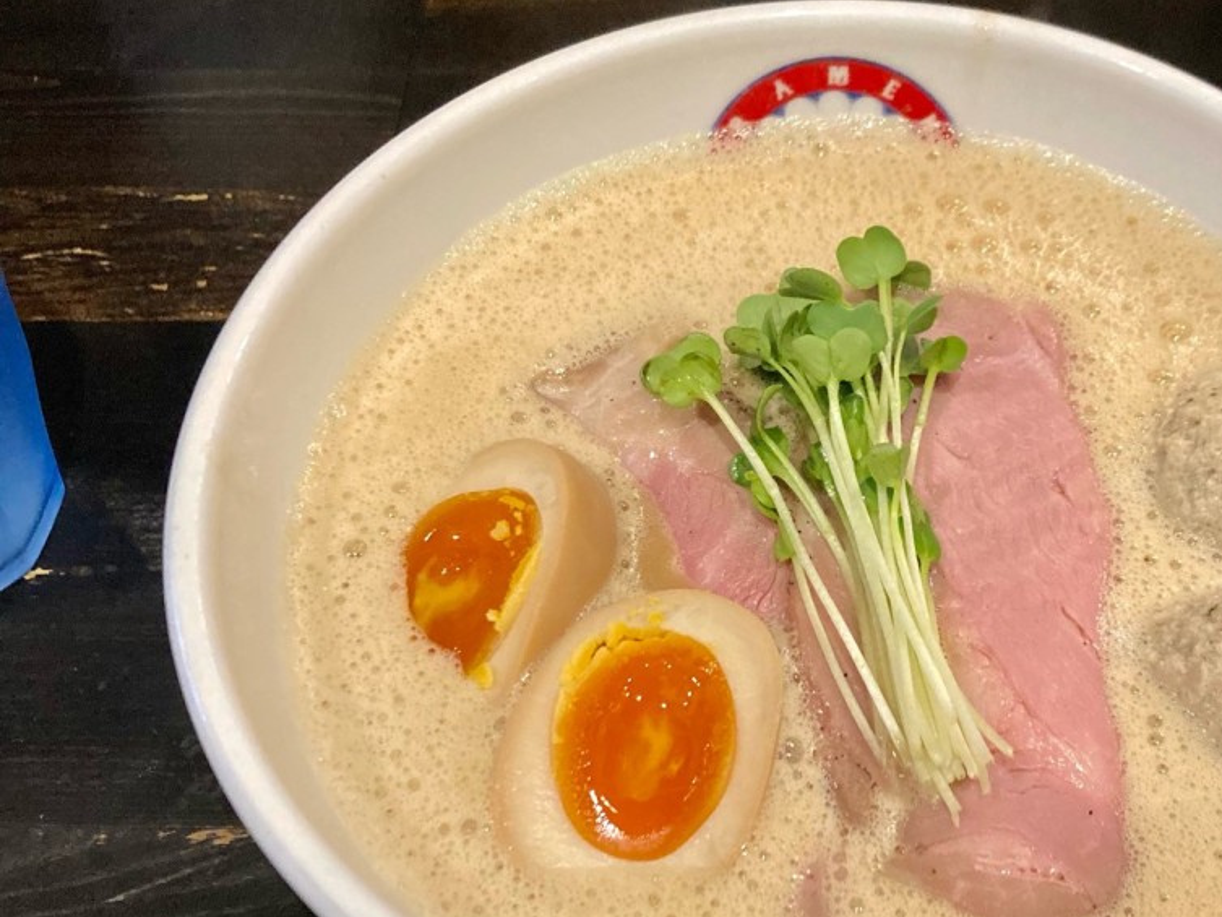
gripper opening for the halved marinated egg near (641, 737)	1.6 inches.
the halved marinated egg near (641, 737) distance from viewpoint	13.4 inches.
